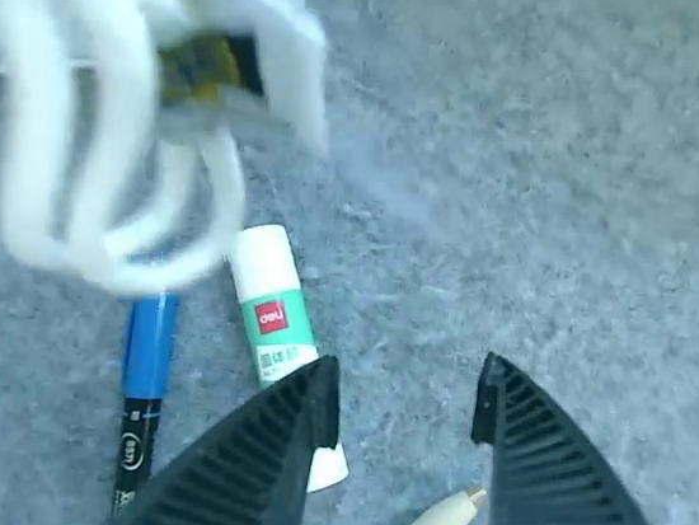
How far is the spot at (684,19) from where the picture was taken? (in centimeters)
The camera is 20.3 centimeters from the spot at (684,19).
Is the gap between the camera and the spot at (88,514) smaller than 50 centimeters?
Yes
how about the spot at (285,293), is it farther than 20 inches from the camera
No
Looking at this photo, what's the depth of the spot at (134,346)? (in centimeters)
Estimated at 18.7 centimeters.
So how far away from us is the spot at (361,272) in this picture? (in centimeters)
It's 19.3 centimeters away.
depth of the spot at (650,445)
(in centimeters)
18.1 centimeters.
